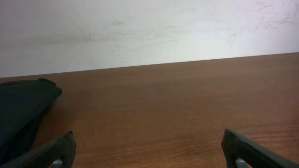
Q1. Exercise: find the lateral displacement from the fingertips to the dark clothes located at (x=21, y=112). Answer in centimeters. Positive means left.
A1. 22.3

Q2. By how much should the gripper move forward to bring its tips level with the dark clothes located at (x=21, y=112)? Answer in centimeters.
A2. 14.1

